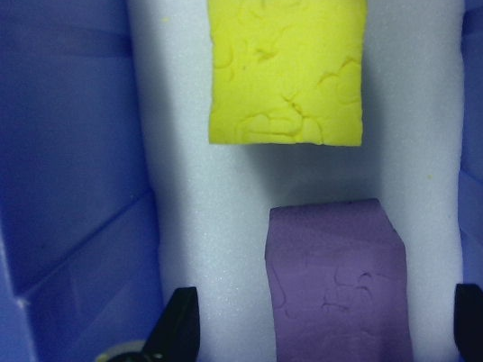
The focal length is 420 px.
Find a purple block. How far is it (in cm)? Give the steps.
Location: (335, 254)
Edges: (270, 288), (405, 279)
Size in the image = √((405 − 270)² + (288 − 279)²) = 135 px
Physical size ≈ 5.6 cm
Depth = focal length × physical size / size in the image = 420 × 5.6 / 135 = 17.4 cm
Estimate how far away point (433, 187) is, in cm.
22.4
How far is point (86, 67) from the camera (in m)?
0.176
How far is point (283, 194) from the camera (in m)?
0.227
